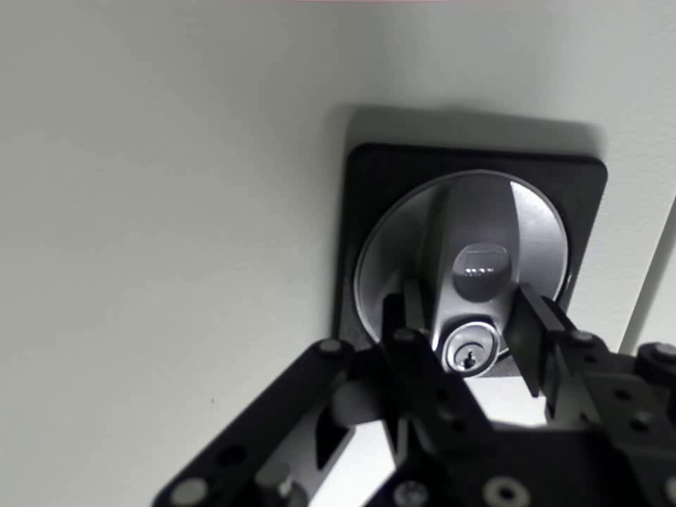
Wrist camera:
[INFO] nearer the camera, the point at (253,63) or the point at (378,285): The point at (253,63).
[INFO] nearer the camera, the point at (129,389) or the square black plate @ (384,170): The square black plate @ (384,170).
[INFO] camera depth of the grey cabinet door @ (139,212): 15.0 cm.
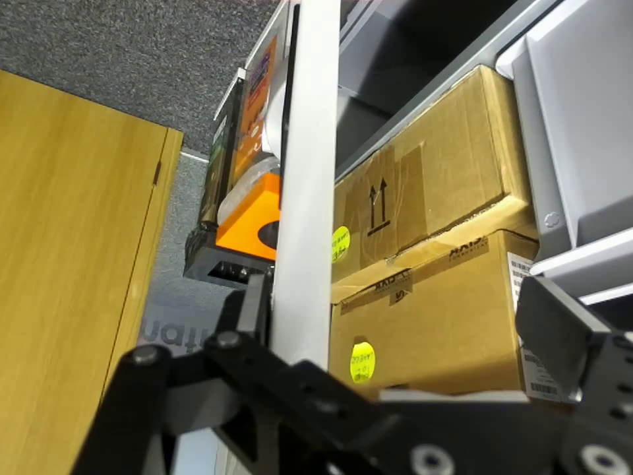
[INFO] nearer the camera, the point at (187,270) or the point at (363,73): The point at (363,73).
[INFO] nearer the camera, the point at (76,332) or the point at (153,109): The point at (76,332).
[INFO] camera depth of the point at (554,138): 44.4 cm.
